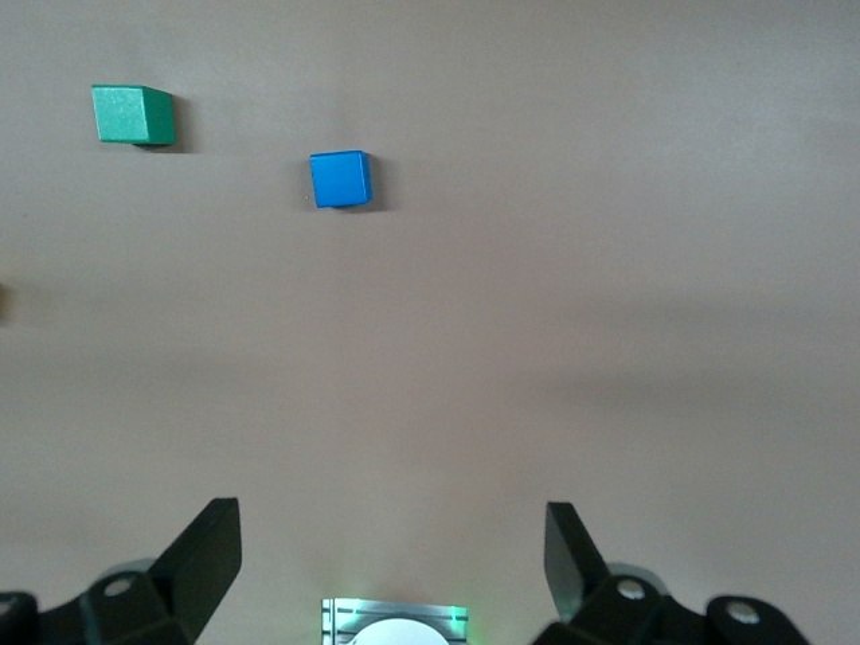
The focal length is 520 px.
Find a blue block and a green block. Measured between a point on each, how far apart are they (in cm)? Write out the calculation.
Blue block: at (341, 174), depth ≈ 48.6 cm
Green block: at (132, 113), depth ≈ 47.5 cm
Gap in the image plane ≈ 20.0 cm
Depth gap = 48.6 - 47.5 = 1.1 cm
Straight-line distance = √(gap in the image plane² + depth gap²) = √(20.0² + 1.1²) = 20.0 cm
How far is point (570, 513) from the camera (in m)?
0.138
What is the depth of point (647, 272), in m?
0.559
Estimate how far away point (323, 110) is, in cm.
52.0
